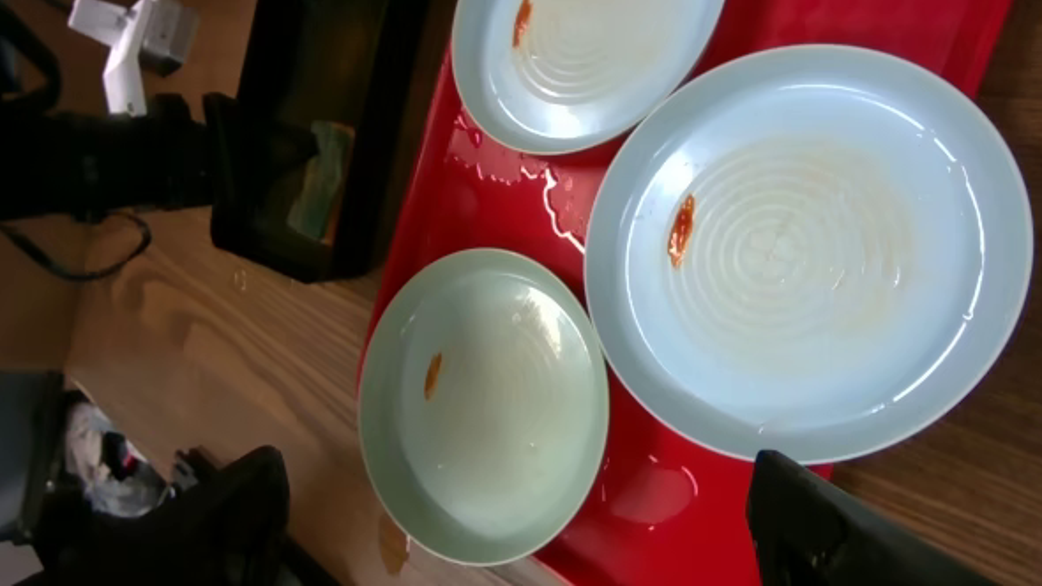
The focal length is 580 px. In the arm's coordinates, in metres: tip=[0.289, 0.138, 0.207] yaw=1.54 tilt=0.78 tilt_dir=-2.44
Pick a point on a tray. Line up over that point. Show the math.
Tray: at (913, 4)
Where the gripper would land: (763, 388)
Gap right in the image ≈ 0.070 m
Gap up in the image ≈ 0.172 m
Image right, in the arm's axes = (cos(yaw), sin(yaw)) = (cos(1.54), sin(1.54)) = (0.031, 1.000)
Image up, in the arm's axes = (-sin(yaw), cos(yaw)) = (-1.000, 0.031)
Move = gap right · image right + gap up · image up = 0.070 · (0.031, 1.000) + 0.172 · (-1.000, 0.031) = (-0.170, 0.075) m
Goal = tip + move = (0.289, 0.138) + (-0.170, 0.075) = (0.119, 0.213) m
Distance to move = √((-0.170)² + 0.075²) = 0.186 m
Already lined up (within 0.02 m)? 0.186 ≥ 0.02, so no
